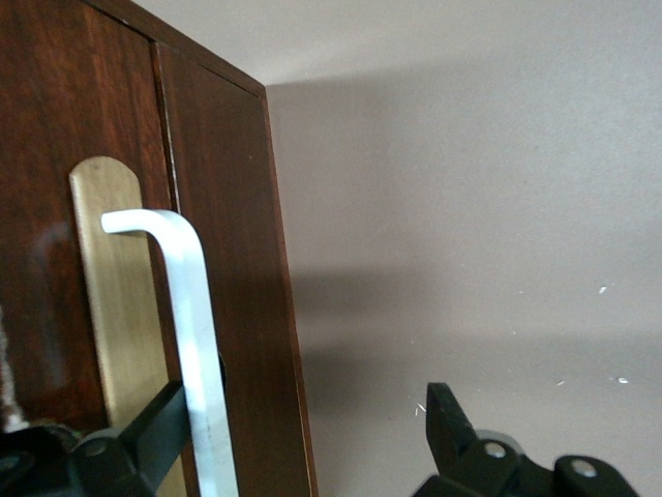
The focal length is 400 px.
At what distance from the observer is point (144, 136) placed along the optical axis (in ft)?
0.548

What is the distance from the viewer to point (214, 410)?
0.140 metres

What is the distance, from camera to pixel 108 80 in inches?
6.02

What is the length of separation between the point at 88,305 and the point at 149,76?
103 mm

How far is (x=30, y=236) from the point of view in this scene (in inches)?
4.70

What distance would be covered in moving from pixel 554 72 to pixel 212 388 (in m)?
0.245

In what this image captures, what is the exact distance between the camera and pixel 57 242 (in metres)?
0.127

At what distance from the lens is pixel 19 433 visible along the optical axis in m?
0.112

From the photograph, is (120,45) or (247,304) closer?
(120,45)

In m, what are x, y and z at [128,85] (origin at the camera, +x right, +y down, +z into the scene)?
(-0.084, -0.068, 0.162)

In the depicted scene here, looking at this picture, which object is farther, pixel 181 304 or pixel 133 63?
pixel 133 63

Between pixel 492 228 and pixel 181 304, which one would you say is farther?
pixel 492 228

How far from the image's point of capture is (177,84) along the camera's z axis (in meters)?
0.191

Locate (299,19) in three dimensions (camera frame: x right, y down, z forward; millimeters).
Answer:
(-24, -161, 274)

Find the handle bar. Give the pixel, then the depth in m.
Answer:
(191, 311), 0.135 m

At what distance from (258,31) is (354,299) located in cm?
20.2

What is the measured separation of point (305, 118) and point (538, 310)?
197mm

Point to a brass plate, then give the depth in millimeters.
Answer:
(114, 311), 141 millimeters

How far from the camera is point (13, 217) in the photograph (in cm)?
11.6
